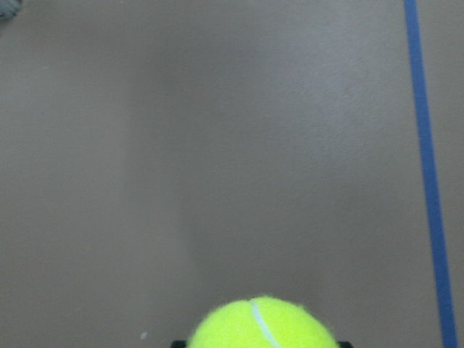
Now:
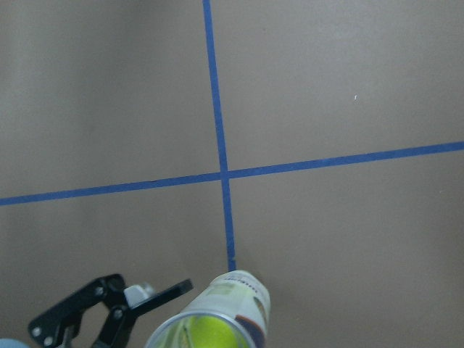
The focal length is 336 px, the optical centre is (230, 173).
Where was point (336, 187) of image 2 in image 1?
out of view
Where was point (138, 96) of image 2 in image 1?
out of view
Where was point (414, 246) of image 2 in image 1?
out of view
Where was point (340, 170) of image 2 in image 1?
out of view
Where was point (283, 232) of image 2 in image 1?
out of view
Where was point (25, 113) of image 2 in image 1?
out of view
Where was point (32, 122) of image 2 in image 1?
out of view
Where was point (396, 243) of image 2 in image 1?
out of view
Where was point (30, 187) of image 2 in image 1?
out of view
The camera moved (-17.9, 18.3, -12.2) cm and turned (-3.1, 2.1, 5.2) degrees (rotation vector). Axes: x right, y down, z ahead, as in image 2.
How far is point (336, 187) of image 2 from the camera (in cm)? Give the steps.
Same point in image 1: out of view, so can't triangulate
Depth ~ 40.5 cm
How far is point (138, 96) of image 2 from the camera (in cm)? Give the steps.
Same point in image 1: out of view, so can't triangulate
Depth ~ 45.3 cm
